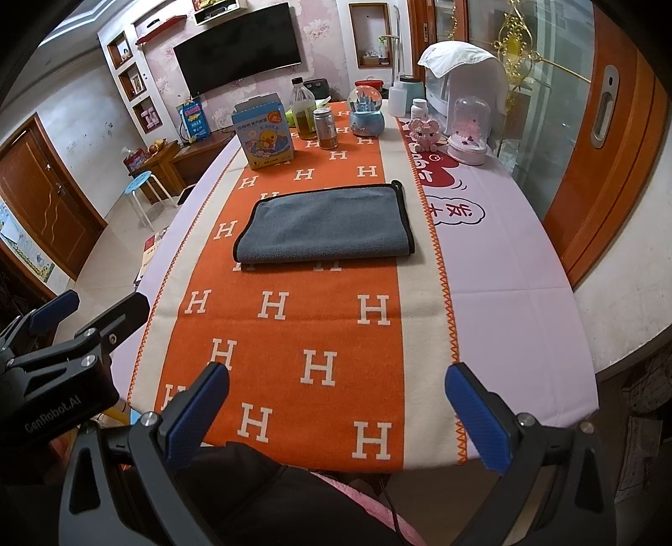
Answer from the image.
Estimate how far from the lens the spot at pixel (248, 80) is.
roughly 165.7 cm

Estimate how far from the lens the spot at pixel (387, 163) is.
roughly 55.7 cm

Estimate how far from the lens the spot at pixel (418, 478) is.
roughly 77.2 cm

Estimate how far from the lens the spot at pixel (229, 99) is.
roughly 179.9 cm

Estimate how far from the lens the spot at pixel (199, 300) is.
roughly 41.0 cm

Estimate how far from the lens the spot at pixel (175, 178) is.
roughly 205.7 cm

